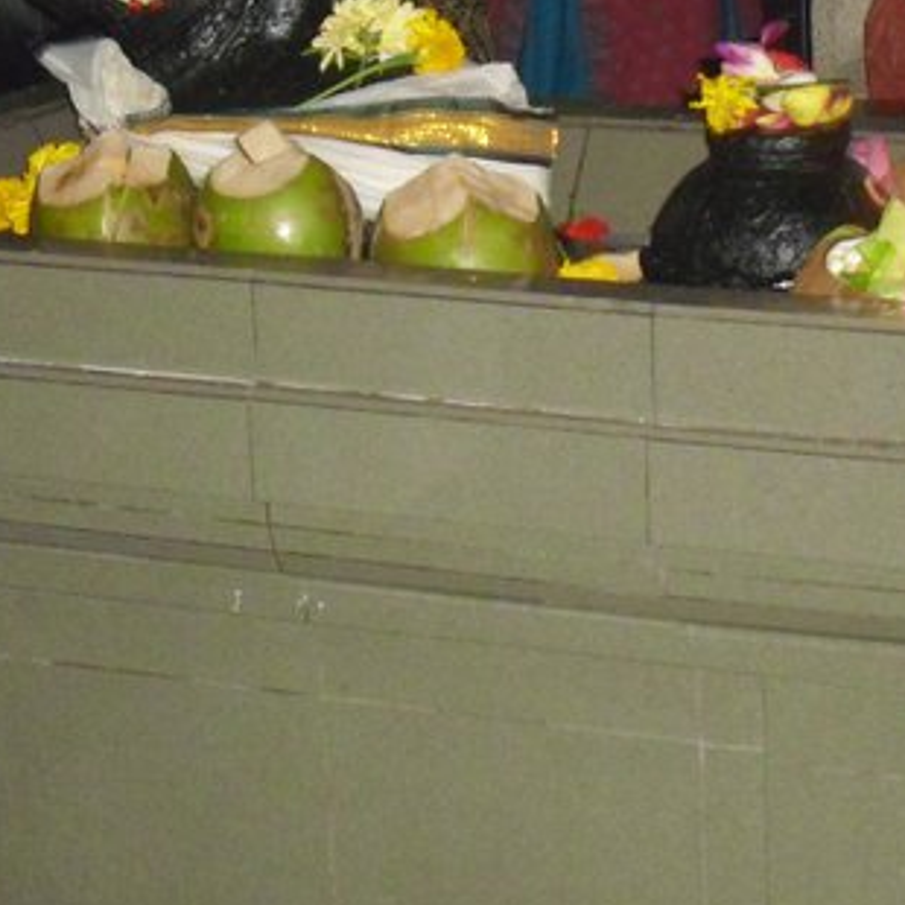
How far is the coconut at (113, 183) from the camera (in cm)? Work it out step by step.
Opposite edges: (33, 192), (197, 192)
Physical size: about 12.6 cm
Size in the image = 197 - 33 = 164 px
Focal length: about 3710 px
Depth = focal length * physical size / size in the image = 3710 * 12.6 / 164 = 285.0 cm
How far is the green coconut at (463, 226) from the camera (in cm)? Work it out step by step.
Opposite edges: (374, 224), (557, 242)
Physical size: about 13.5 cm
Size in the image = sqrt((557 - 374)^2 + (242 - 224)^2) = 184 px
Depth = focal length * physical size / size in the image = 3710 * 13.5 / 184 = 272.2 cm
